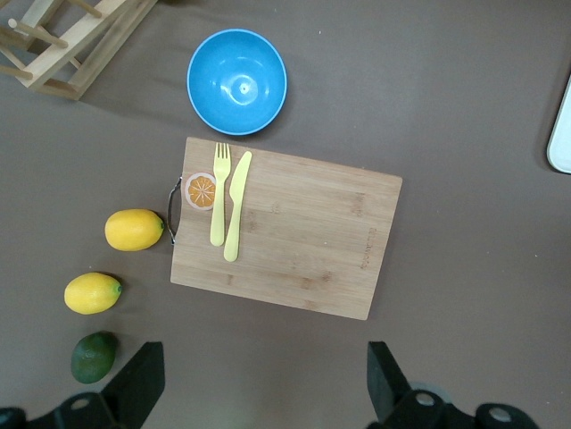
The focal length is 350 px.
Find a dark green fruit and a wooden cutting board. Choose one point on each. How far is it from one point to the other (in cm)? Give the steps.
Dark green fruit: at (94, 352), depth ≈ 55.1 cm
Wooden cutting board: at (318, 218), depth ≈ 53.2 cm
Offset across the image ≈ 41.7 cm
Depth offset = 55.1 − 53.2 = 1.9 cm
Distance = √(offset across the image² + depth offset²) = √(41.7² + 1.9²) = 41.7 cm
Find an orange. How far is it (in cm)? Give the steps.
Position in the image: (201, 183)
Edge pixels: (200, 172), (200, 209)
Apparent size = 209 − 172 = 37 px
Real size ≈ 5.6 cm
Distance from the camera = focal length × real size ÷ apparent size = 350 × 5.6 ÷ 37 = 53.0 cm
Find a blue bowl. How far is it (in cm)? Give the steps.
Position in the image: (236, 79)
Edge pixels: (237, 29), (237, 134)
Apparent size = 134 − 29 = 105 px
Real size ≈ 13.6 cm
Distance from the camera = focal length × real size ÷ apparent size = 350 × 13.6 ÷ 105 = 45.3 cm
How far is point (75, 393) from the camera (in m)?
0.624
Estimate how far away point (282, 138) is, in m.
0.523
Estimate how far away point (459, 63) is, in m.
0.492
